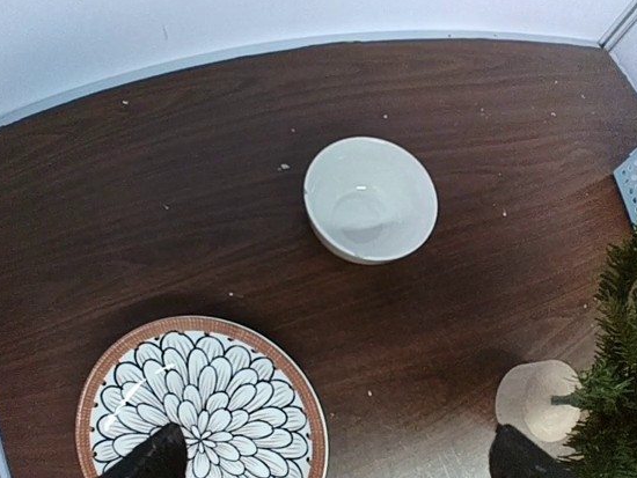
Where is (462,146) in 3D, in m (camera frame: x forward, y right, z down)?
(0.438, 0.172, -0.112)

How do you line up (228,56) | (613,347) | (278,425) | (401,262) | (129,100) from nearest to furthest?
(613,347)
(278,425)
(401,262)
(129,100)
(228,56)

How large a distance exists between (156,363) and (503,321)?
33.4 cm

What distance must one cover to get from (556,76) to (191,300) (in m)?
0.64

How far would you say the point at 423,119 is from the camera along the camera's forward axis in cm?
44.5

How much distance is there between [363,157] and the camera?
13.92 inches

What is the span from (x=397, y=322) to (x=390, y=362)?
0.127 feet

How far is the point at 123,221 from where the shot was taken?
35.5 centimetres

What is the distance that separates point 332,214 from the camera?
368 millimetres

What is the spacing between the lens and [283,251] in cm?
36.3

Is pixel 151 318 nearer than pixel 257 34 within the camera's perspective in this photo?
Yes

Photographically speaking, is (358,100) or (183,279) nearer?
(183,279)

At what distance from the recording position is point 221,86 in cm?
42.7

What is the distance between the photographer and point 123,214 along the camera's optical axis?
14.07 inches

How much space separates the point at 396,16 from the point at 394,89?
0.472ft

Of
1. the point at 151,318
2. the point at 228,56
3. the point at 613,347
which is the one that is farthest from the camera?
the point at 228,56

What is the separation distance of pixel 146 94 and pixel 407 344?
0.40 metres

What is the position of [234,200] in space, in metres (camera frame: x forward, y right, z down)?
(0.377, -0.083, -0.038)

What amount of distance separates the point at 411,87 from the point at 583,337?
0.37 m

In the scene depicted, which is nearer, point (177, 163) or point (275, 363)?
point (275, 363)

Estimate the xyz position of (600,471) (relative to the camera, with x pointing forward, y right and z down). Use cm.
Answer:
(14.6, 15.2, 12.6)

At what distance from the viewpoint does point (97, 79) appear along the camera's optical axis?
419 mm

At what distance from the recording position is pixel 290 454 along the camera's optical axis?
0.28 meters
